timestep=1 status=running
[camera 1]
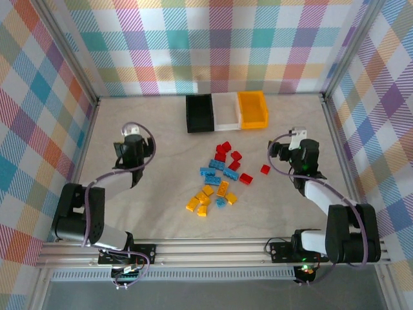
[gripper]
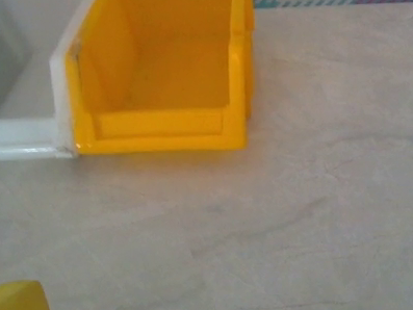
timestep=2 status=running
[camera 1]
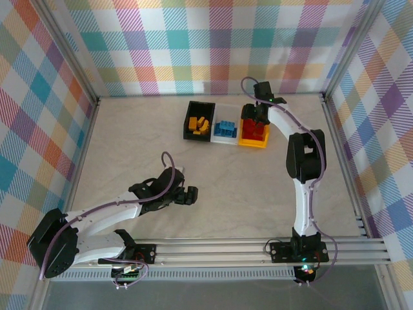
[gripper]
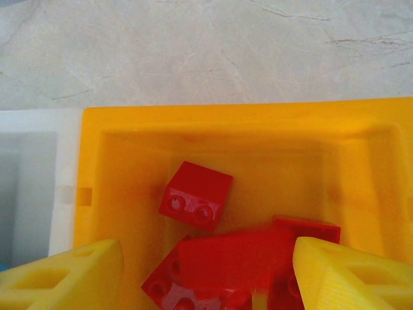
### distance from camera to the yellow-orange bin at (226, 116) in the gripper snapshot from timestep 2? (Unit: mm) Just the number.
91

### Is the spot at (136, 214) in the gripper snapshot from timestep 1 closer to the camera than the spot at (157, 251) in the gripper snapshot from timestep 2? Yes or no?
No

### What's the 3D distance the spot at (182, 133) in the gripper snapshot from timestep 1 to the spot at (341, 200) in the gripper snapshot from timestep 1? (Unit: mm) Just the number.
116

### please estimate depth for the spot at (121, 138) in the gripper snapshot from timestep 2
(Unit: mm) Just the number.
104

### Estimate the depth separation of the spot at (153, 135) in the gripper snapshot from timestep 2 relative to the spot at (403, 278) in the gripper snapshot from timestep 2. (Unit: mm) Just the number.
41

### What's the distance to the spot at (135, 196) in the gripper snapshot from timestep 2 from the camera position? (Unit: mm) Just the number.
122

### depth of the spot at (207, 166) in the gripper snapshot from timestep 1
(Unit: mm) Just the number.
303

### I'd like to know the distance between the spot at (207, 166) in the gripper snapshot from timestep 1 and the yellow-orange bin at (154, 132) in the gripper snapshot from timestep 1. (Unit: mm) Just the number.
47

